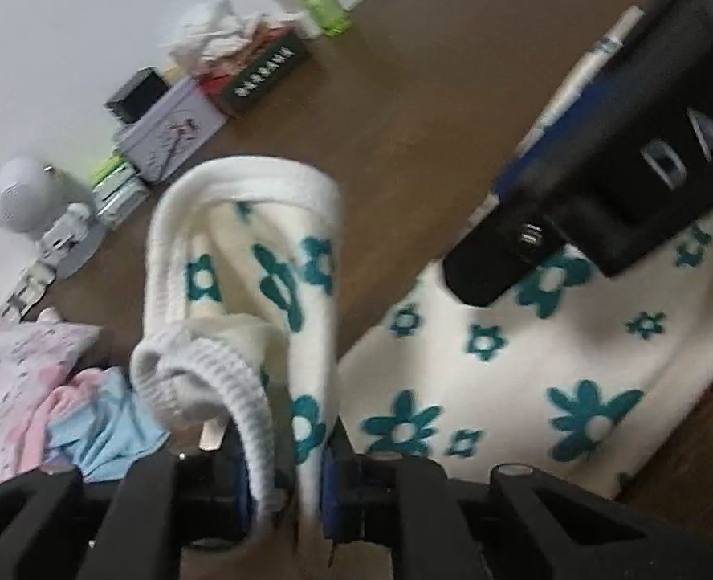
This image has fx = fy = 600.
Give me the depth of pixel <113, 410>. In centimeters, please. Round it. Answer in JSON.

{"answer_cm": 31}

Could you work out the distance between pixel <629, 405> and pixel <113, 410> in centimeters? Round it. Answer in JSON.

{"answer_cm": 26}

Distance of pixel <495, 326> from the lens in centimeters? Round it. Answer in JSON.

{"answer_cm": 21}

